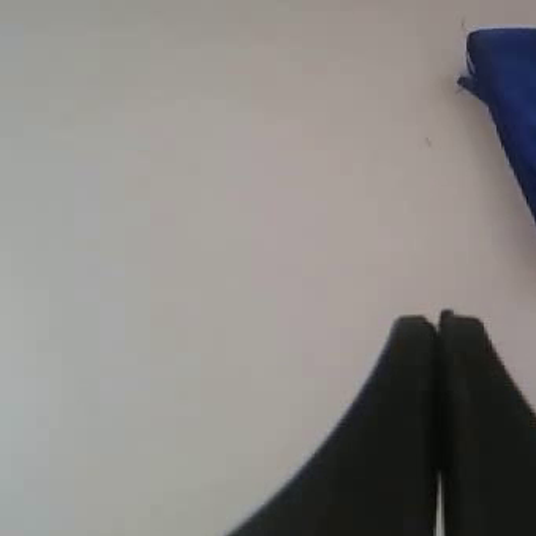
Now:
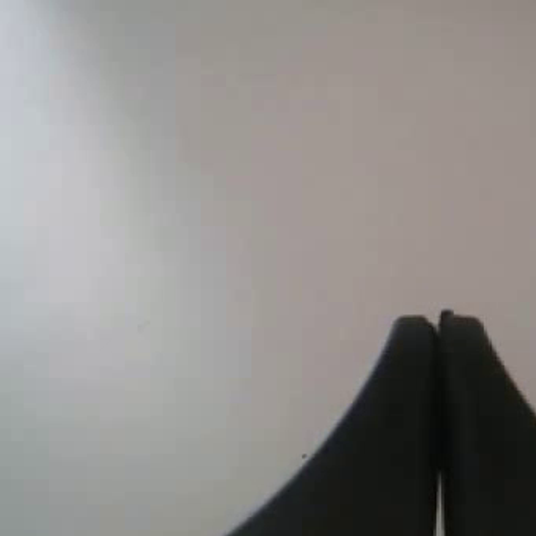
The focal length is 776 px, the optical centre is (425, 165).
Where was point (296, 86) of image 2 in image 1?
[63, 210]
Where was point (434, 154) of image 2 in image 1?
[211, 290]
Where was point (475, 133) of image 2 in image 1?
[255, 263]
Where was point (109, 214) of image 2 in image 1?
out of view
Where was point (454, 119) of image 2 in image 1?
[234, 247]
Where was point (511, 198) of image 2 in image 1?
[288, 340]
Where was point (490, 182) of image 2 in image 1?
[268, 322]
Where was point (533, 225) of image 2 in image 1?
[309, 370]
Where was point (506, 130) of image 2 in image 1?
[287, 259]
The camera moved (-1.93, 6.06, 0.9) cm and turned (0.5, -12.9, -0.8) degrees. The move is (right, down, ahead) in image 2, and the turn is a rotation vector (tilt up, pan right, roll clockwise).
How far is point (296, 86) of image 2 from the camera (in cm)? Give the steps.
Match in image 1: (63, 210)
Lens distortion: small
With the camera's turn undone = (63, 210) rotated by (-0.5, 12.9, 0.8) degrees = (258, 210)
Parallax in y = 210 − 86 = 124 px
Pixels from centre = 210 − 165 = 45 px
Depth = (focal length × move down − pixels from centre × move ahead) / parallax = (776 × 6.06 − 45 × 0.9) / 124 = (4702.56 − 40.5) / 124 = 4662.06 / 124 = 37.6 cm
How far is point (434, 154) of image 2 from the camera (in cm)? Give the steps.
Match in image 1: (211, 290)
Lens distortion: small
With the camera's turn undone = (211, 290) rotated by (-0.5, 12.9, 0.8) degrees = (389, 291)
Parallax in y = 291 − 154 = 137 px
Pixels from centre = 291 − 165 = 126 px
Depth = (focal length × move down − pixels from centre × move ahead) / parallax = (776 × 6.06 − 126 × 0.9) / 137 = (4702.56 − 113.4) / 137 = 4589.16 / 137 = 33.5 cm
